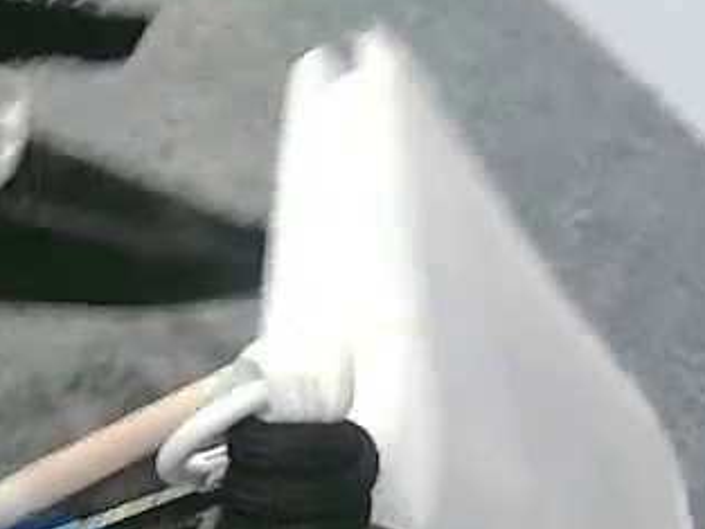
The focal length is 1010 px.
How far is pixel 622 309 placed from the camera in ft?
1.34

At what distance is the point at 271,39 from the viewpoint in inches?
17.26

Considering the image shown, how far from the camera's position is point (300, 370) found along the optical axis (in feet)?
0.41

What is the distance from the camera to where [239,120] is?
401 mm

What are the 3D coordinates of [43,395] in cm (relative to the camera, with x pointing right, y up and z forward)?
(-9.0, -3.8, 29.5)

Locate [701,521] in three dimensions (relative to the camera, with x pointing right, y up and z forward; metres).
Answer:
(0.122, -0.090, 0.349)

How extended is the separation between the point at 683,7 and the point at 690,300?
0.15 m

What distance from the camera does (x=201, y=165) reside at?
37.7 cm

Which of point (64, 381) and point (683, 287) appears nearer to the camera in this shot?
point (64, 381)

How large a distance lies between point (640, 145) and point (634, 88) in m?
0.04

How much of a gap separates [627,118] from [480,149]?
96mm

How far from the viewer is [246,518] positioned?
0.383 ft

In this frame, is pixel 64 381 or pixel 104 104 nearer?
pixel 64 381

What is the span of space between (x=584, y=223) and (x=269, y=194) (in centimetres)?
14.0

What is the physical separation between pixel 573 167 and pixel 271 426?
1.171 feet

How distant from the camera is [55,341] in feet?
1.01

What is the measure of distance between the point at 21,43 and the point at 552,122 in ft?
0.98

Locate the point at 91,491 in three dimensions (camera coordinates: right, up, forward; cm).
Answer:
(-7.3, -6.4, 28.2)

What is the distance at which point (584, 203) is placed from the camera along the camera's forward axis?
443mm

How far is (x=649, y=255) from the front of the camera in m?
0.44
